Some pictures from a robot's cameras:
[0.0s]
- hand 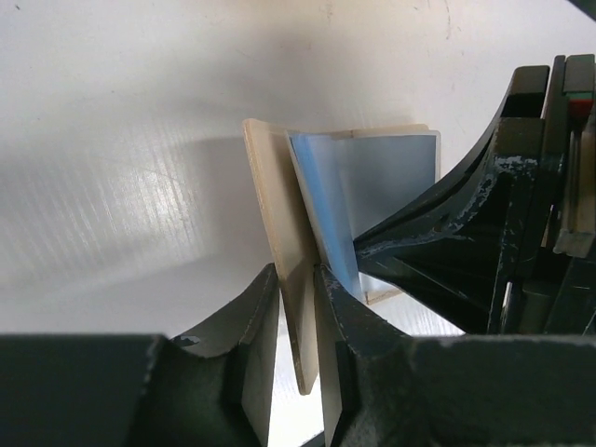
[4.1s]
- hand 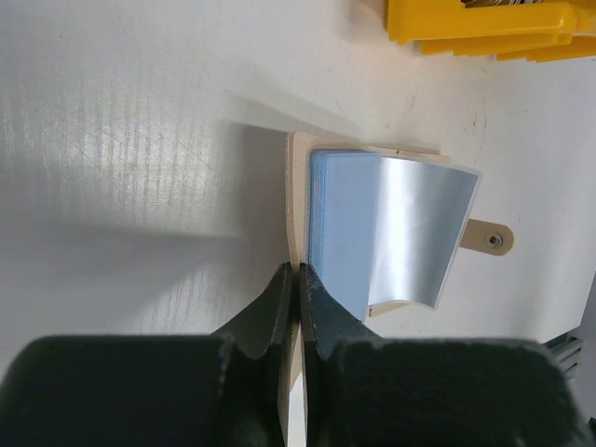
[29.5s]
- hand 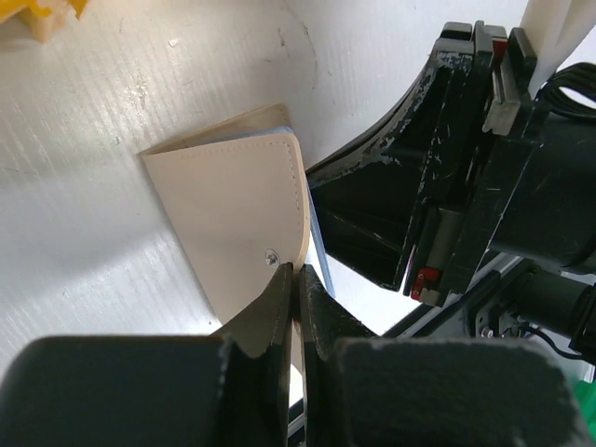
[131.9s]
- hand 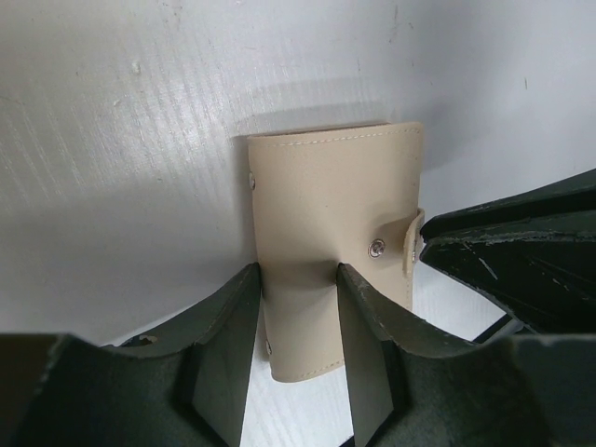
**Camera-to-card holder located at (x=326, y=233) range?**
146mm

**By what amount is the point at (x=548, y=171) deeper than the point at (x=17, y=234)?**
155mm

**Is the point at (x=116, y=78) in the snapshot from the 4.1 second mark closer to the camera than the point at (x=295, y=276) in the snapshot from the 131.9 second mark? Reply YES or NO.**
YES

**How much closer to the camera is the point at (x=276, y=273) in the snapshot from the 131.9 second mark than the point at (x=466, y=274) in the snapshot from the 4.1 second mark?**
162mm

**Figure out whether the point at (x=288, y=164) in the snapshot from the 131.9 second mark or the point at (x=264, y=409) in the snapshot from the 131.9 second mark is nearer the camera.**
the point at (x=288, y=164) in the snapshot from the 131.9 second mark

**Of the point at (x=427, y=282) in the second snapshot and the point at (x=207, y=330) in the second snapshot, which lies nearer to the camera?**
the point at (x=207, y=330) in the second snapshot

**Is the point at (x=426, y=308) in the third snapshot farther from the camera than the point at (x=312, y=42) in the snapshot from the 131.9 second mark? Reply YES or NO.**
YES

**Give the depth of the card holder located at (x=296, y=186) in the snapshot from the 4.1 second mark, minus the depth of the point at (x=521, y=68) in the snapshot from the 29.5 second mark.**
40mm

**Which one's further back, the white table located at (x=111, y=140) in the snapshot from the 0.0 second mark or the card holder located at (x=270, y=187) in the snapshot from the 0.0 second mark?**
the white table

